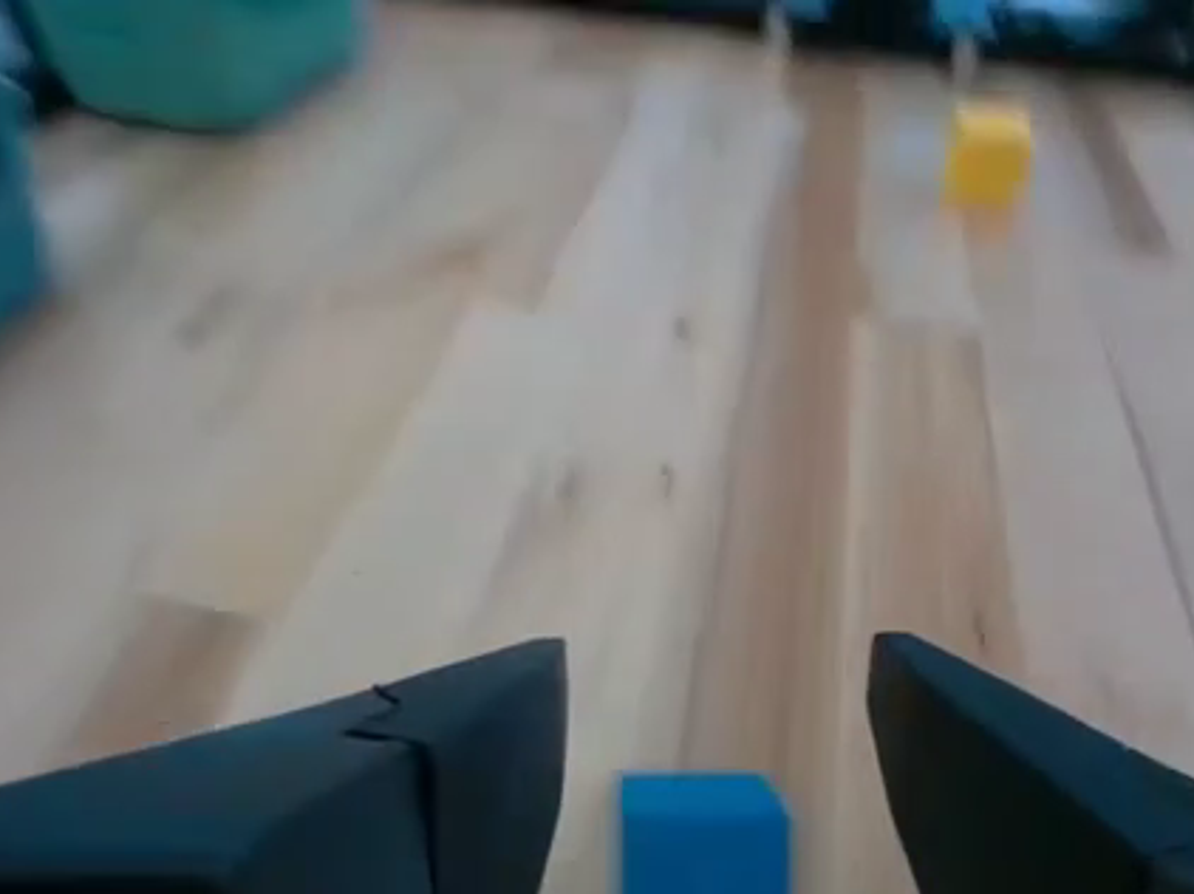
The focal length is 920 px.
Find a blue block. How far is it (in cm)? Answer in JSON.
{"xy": [708, 830], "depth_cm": 17.0}
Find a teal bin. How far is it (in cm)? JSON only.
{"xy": [199, 66], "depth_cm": 37.3}
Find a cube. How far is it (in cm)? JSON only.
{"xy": [991, 125], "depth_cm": 38.5}
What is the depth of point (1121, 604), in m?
0.236
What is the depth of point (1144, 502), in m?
0.265
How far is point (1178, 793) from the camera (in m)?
0.066
